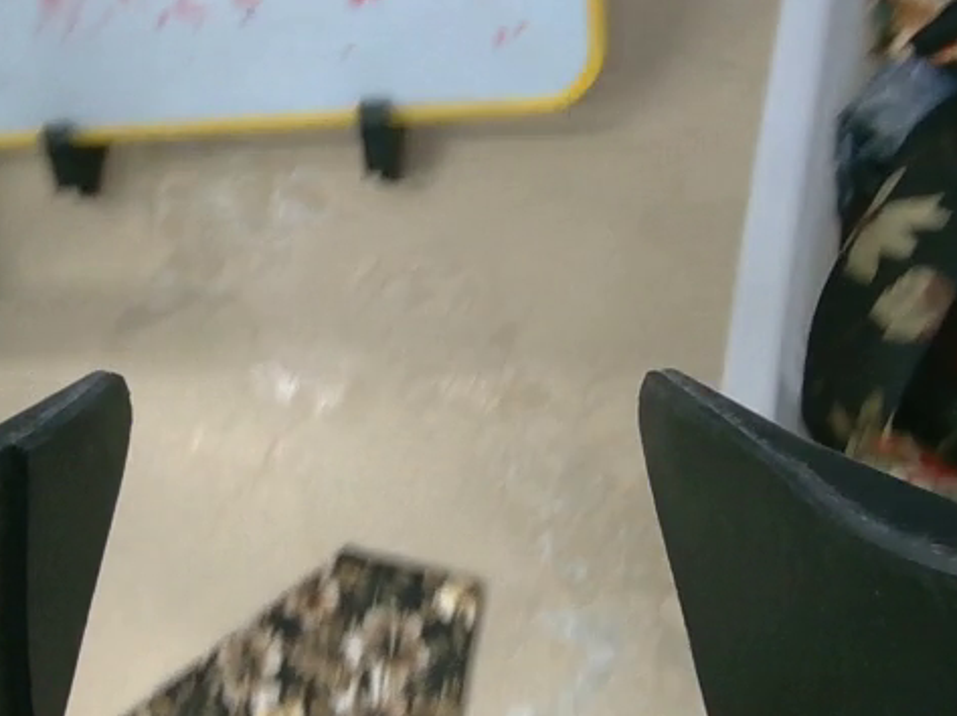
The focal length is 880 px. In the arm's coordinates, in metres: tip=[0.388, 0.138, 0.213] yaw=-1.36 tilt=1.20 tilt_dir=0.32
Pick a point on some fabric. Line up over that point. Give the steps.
Fabric: pixel (324, 688)
Where the gripper would land: (537, 481)
Gap right in the picture ~ -0.086 m
Gap up in the picture ~ -0.077 m
Picture right, in the arm's axes = (cos(yaw), sin(yaw)) = (cos(-1.36), sin(-1.36)) = (0.209, -0.978)
Picture up, in the arm's axes = (-sin(yaw), cos(yaw)) = (0.978, 0.209)
Move = gap right * picture right + gap up * picture up = -0.086 * (0.209, -0.978) + (-0.077) * (0.978, 0.209) = (-0.093, 0.068) m
Goal = tip + move = (0.388, 0.138) + (-0.093, 0.068) = (0.295, 0.206) m
Length of the move = sqrt((-0.093)**2 + 0.068**2) = 0.115 m
Lined up before moving (within 0.02 m)? 0.115 >= 0.02, so no
